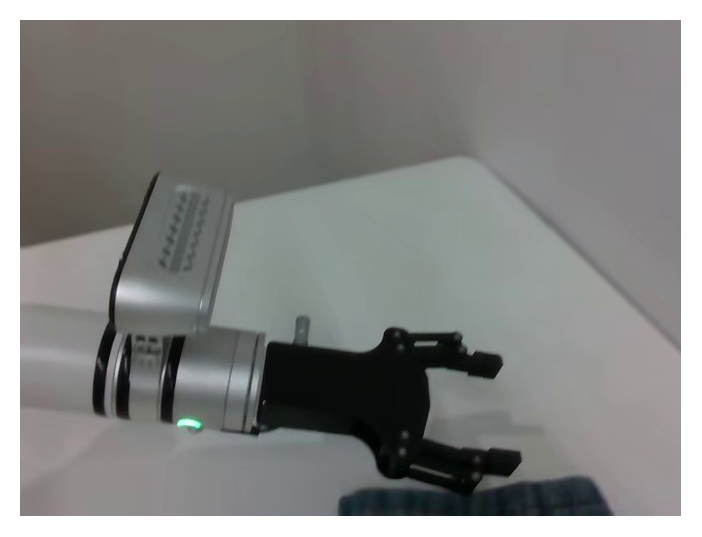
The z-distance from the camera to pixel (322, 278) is 0.584 metres.
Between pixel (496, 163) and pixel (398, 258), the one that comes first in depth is pixel (398, 258).
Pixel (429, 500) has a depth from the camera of 0.397 metres.
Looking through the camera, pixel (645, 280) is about 0.516 metres away.
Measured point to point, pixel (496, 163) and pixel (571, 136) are 0.150 metres apart.
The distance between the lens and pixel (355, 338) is 0.520 metres.
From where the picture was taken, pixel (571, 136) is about 0.553 metres away.
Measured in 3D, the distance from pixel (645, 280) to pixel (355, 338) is 0.242 metres.
